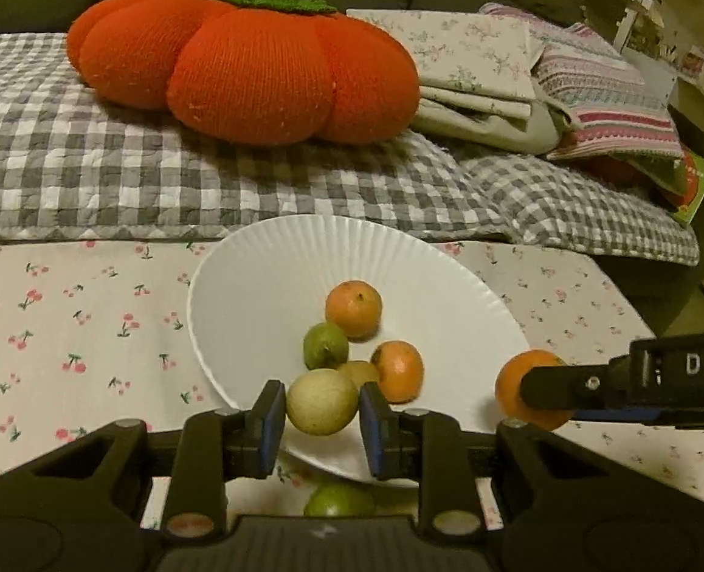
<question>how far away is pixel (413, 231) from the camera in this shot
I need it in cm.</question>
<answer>39.5</answer>
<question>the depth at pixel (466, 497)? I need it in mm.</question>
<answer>69</answer>
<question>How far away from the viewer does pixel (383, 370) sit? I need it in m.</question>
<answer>0.247</answer>
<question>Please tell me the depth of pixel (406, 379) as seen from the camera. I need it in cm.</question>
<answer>24.5</answer>
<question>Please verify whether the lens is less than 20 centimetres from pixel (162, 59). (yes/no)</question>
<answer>No.</answer>
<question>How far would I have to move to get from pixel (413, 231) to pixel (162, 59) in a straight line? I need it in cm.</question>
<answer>25.2</answer>
